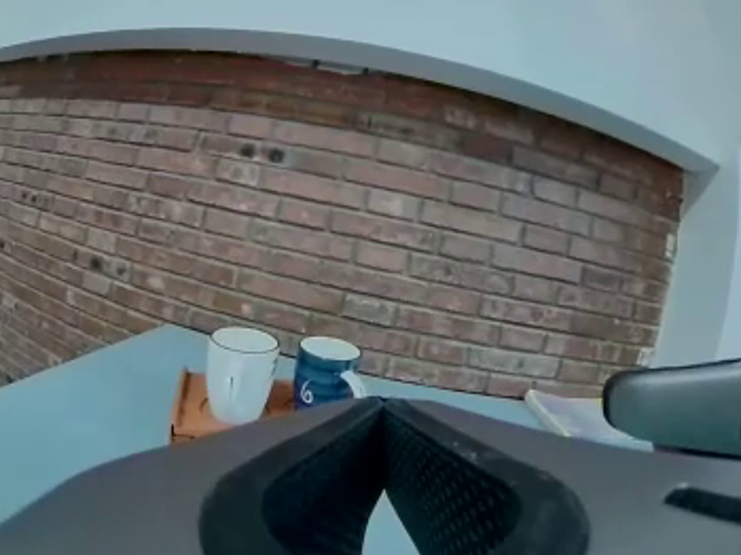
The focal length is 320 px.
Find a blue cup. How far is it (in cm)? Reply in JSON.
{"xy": [322, 376], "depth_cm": 33.5}
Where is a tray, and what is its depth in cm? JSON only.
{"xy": [191, 420], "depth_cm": 28.7}
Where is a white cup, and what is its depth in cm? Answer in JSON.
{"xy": [244, 356], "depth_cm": 29.8}
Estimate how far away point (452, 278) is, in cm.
68.0
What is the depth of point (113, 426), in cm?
30.6
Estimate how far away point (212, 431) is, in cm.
27.9
